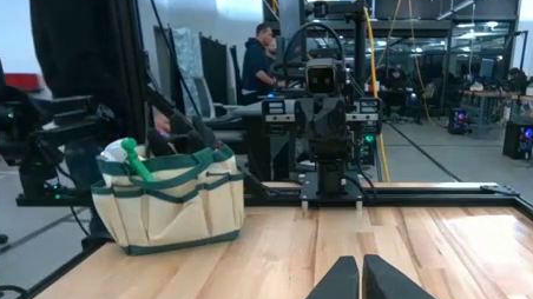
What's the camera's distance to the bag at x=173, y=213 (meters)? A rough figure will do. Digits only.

0.53

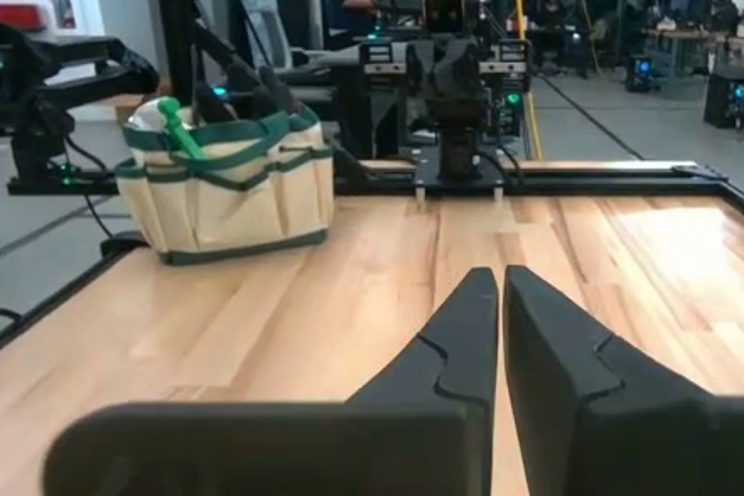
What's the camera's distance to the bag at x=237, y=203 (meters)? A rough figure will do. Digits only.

0.53

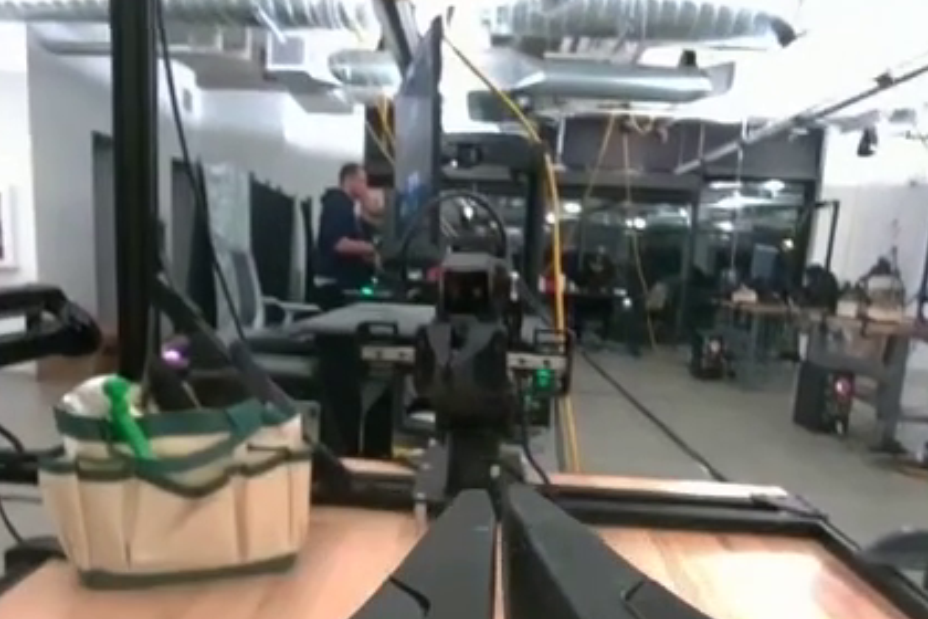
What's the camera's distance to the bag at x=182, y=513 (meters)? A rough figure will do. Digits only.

0.54

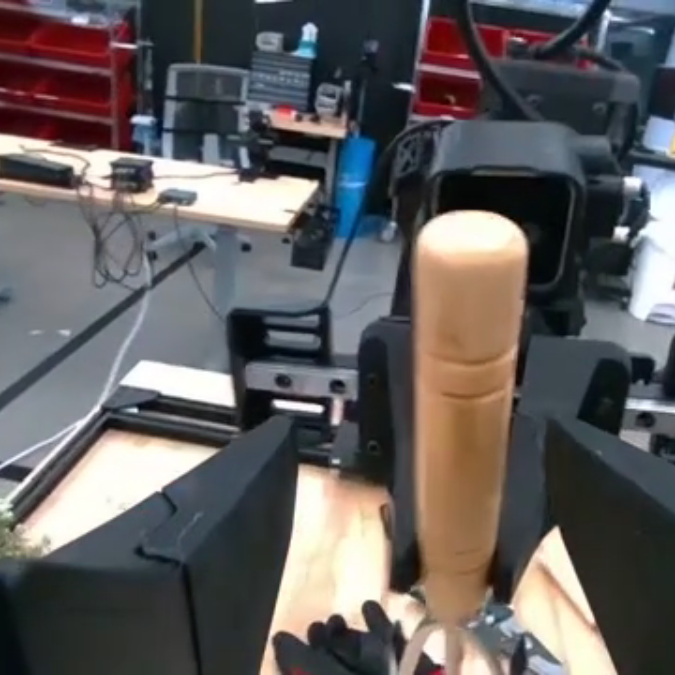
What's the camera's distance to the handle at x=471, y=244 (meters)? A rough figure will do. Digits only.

0.09

